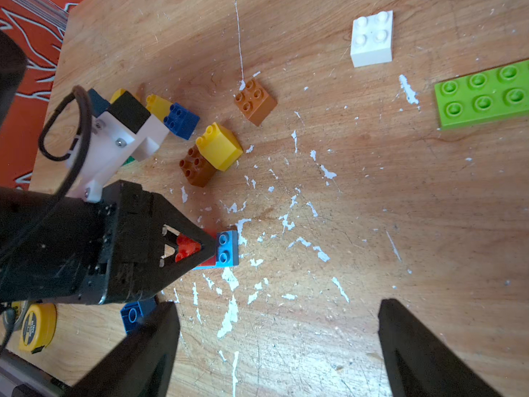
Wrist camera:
After giving the photo a quarter turn to the right, is the gripper above or below the white brick located at (371, 38)?
[1] above [2] below
[1] above
Suppose the white brick located at (371, 38) stays put and the gripper edges right from the camera's view. Does the gap between them shrink?
[1] no [2] yes
[2] yes
